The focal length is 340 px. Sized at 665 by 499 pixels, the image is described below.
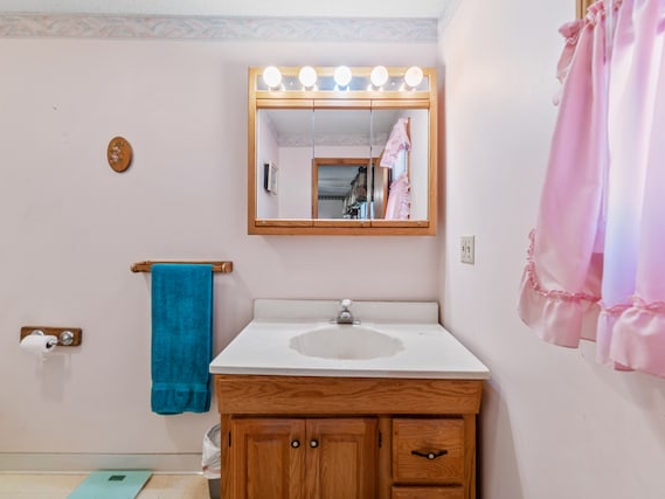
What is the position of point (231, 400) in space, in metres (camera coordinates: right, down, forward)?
(-0.33, 0.49, 1.10)

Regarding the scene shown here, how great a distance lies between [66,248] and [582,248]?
2.05 metres

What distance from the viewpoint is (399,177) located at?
63.1 inches

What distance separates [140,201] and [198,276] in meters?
0.48

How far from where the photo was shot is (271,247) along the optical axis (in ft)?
5.55

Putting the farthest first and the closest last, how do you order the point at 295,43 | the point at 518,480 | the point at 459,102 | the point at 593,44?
the point at 295,43 → the point at 459,102 → the point at 518,480 → the point at 593,44

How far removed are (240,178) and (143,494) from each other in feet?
4.99

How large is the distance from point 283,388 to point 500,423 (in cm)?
68

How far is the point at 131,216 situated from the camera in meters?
1.67

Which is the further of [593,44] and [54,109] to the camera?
[54,109]

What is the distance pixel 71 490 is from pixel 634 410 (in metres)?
2.14

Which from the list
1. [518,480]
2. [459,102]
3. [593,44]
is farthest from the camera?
[459,102]

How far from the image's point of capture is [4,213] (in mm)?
1668

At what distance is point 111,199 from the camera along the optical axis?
1.67 meters

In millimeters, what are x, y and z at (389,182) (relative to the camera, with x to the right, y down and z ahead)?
(270, -314, 1600)

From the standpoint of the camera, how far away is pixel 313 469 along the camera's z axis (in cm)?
110

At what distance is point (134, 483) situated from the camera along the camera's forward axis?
5.19 feet

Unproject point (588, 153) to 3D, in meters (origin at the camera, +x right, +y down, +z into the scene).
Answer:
(0.42, -0.16, 0.56)

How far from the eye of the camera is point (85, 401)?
1682 millimetres

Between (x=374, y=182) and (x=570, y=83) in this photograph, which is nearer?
(x=570, y=83)

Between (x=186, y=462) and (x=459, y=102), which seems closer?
(x=459, y=102)

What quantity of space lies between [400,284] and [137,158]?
1.43 metres

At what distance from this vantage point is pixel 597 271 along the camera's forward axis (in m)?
0.56
